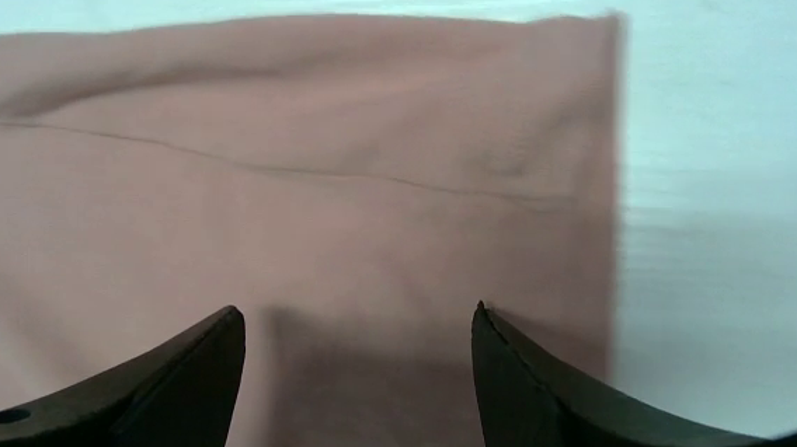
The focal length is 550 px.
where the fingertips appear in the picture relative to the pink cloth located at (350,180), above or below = below
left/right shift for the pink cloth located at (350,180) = 0.3 cm left
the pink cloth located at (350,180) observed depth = 16.3 cm
